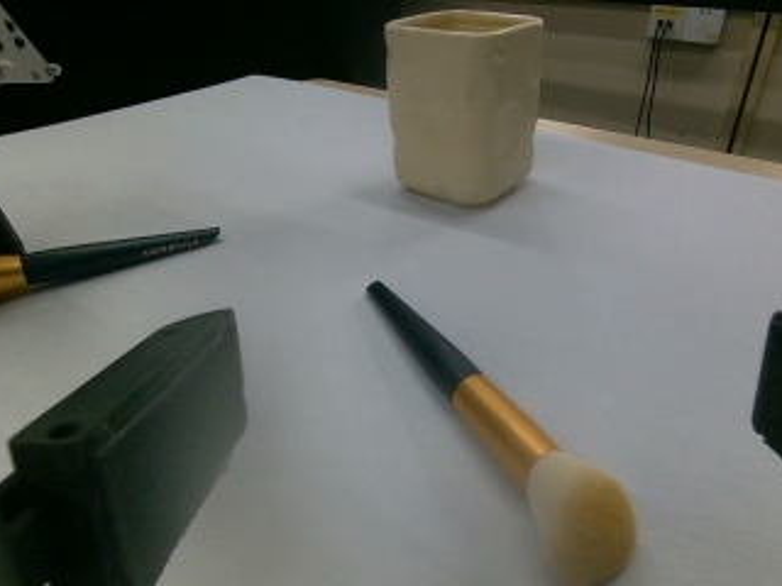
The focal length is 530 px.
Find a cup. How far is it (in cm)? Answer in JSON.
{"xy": [465, 54], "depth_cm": 29.4}
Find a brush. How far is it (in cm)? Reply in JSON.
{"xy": [585, 518], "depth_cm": 14.5}
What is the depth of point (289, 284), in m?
0.284
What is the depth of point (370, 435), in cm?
19.8
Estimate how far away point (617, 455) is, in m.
0.189
